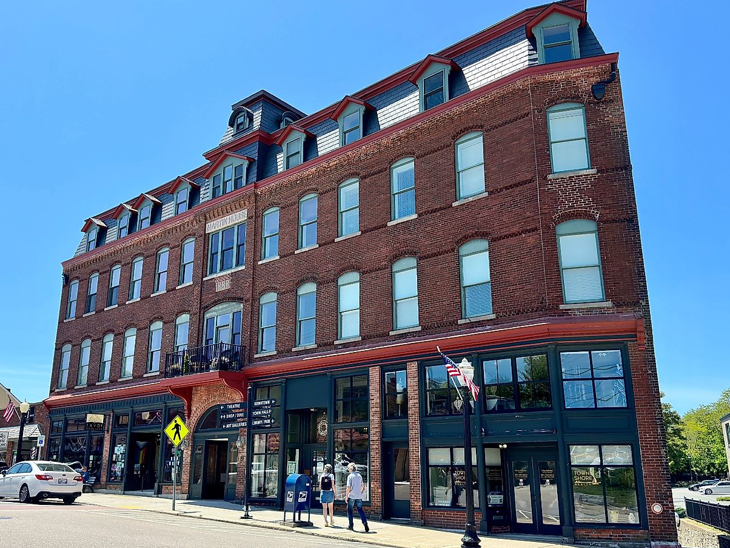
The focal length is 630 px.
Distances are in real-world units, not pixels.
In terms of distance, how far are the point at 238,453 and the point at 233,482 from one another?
137 centimetres

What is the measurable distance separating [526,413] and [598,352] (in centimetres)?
231

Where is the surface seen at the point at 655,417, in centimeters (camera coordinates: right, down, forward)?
(671, 331, 1467)

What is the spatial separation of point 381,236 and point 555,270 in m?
6.25

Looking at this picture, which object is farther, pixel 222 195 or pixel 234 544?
pixel 222 195

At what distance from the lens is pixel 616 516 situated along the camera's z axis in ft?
47.5

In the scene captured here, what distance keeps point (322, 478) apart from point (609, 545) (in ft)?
23.3

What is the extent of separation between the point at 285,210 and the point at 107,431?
13666mm

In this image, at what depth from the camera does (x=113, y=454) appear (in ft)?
92.5

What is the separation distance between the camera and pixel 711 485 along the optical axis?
61121 millimetres

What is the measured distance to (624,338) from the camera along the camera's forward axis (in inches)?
603

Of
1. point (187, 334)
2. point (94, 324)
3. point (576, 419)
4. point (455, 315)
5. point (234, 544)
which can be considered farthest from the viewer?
point (94, 324)

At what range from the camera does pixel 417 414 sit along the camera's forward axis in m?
18.0

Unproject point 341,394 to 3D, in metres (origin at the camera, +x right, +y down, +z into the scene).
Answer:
(-0.75, 3.86, 20.24)

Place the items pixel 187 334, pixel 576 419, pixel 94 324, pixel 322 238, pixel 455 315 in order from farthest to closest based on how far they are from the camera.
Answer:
pixel 94 324 > pixel 187 334 > pixel 322 238 > pixel 455 315 > pixel 576 419

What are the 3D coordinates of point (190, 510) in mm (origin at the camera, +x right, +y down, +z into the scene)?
(-5421, 7352, 19613)

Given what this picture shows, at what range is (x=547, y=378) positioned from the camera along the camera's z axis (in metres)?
15.8

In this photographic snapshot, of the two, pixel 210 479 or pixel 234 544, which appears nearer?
pixel 234 544

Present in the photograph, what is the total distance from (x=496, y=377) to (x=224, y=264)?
13.7 metres

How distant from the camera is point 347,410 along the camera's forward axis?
784 inches

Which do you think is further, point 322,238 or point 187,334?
point 187,334

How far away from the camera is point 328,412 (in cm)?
2017

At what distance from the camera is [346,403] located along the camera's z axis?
65.6 feet
